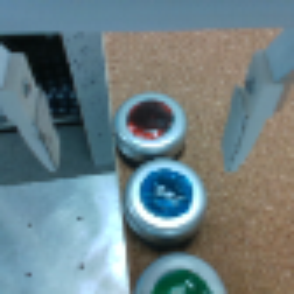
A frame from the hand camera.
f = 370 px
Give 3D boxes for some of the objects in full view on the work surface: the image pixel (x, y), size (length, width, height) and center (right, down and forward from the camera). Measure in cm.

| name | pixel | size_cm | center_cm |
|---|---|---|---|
| blue glitter jar | [166, 201] | [6.6, 6.6, 4.3] | [1.5, 5.1, 31.1] |

